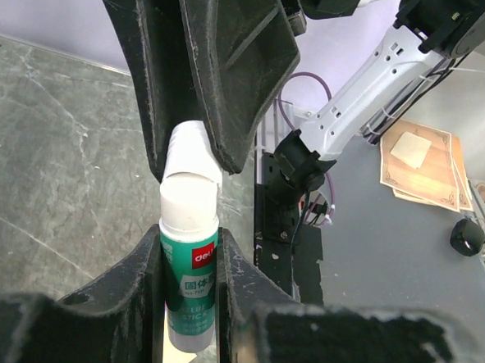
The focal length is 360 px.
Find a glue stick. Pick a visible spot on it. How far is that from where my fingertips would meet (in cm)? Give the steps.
Where the fingertips would meet: at (194, 234), depth ≈ 14.9 cm
Glue stick: at (191, 179), depth ≈ 10.6 cm
Forward = object depth - fingertip depth = 10.6 - 14.9 = -4.3 cm
Right of the fingertips ≈ 0.1 cm
Down from the fingertips ≈ -2.1 cm
Distance = √(forward² + right² + down²) = √((-4.3)² + 0.1² + (-2.1)²) = 4.8 cm
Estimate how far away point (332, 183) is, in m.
0.73
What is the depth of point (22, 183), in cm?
53.5
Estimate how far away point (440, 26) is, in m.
0.40
